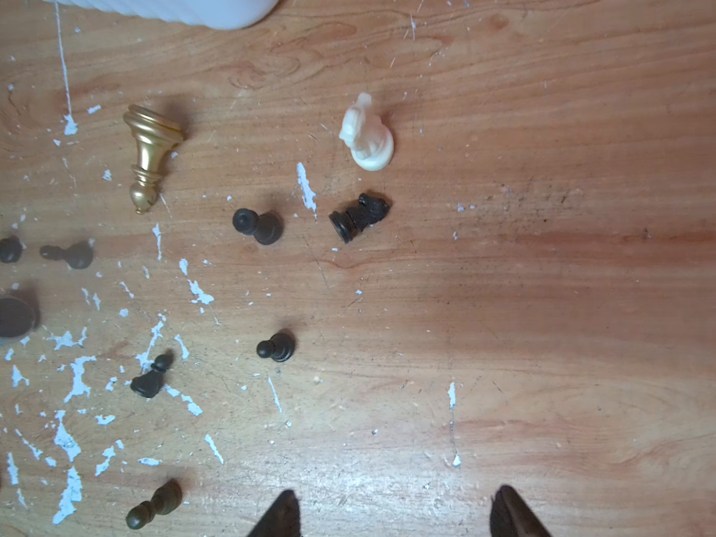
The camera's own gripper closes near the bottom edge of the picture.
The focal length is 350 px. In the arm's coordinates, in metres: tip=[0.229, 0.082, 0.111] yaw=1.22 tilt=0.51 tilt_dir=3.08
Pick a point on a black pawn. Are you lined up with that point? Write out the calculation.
Black pawn: at (278, 348)
Spot straight below the gripper: (429, 410)
Offset right in the image ≈ -0.085 m
Offset up in the image ≈ 0.031 m
Image right, in the arm's axes = (cos(yaw), sin(yaw)) = (cos(1.22), sin(1.22)) = (0.344, 0.939)
Image up, in the arm's axes = (-sin(yaw), cos(yaw)) = (-0.939, 0.344)
Move = offset right × image right + offset up × image up = -0.085 × (0.344, 0.939) + 0.031 × (-0.939, 0.344) = (-0.058, -0.069) m
Target = tip + move = (0.229, 0.082) + (-0.058, -0.069) = (0.171, 0.013) m
Length of the move = √((-0.058)² + (-0.069)²) = 0.090 m
Lined up (within 0.02 m)? 0.090 ≥ 0.02, so no
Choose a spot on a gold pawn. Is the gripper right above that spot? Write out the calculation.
Gold pawn: at (156, 134)
Spot straight below the gripper: (429, 410)
Offset right in the image ≈ -0.155 m
Offset up in the image ≈ 0.144 m
Image right, in the arm's axes = (cos(yaw), sin(yaw)) = (cos(1.22), sin(1.22)) = (0.344, 0.939)
Image up, in the arm's axes = (-sin(yaw), cos(yaw)) = (-0.939, 0.344)
Move = offset right × image right + offset up × image up = -0.155 × (0.344, 0.939) + 0.144 × (-0.939, 0.344) = (-0.189, -0.096) m
Target = tip + move = (0.229, 0.082) + (-0.189, -0.096) = (0.040, -0.014) m
Length of the move = √((-0.189)² + (-0.096)²) = 0.212 m
Lined up (within 0.02 m)? 0.212 ≥ 0.02, so no
